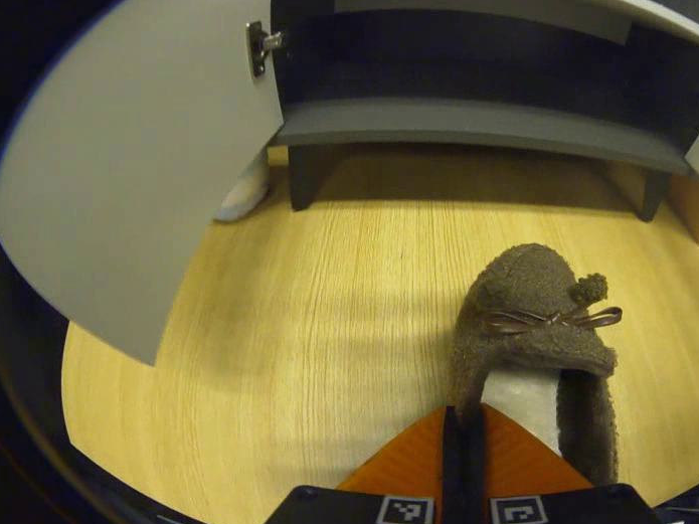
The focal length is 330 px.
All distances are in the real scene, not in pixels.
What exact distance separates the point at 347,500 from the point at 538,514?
0.052m

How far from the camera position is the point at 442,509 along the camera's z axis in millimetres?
64

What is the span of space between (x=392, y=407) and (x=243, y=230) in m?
0.284

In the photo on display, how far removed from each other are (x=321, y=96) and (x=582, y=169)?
1.325 feet

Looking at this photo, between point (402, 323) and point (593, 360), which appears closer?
point (593, 360)

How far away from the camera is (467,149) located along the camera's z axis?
1.441ft

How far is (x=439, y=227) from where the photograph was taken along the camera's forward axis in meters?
0.345

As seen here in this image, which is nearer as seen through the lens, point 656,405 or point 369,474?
point 369,474

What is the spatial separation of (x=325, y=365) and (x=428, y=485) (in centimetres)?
19.3

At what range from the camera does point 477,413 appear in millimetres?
122

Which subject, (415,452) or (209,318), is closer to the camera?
(415,452)

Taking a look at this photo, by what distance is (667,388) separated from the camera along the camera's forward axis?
171 mm

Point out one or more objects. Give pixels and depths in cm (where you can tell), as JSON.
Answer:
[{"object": "shoe cabinet", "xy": [482, 119], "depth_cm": 26.3}, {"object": "pale plush toy", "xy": [247, 189], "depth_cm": 38.6}, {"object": "brown fuzzy slipper", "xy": [538, 325]}]

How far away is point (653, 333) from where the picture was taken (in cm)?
21.2

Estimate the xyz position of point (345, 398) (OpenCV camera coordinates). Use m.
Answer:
(-0.010, 0.125, 0.244)

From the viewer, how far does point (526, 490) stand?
0.063m

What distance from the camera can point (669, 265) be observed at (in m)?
0.255

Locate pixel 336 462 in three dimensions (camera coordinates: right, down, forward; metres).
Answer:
(-0.025, 0.173, 0.210)
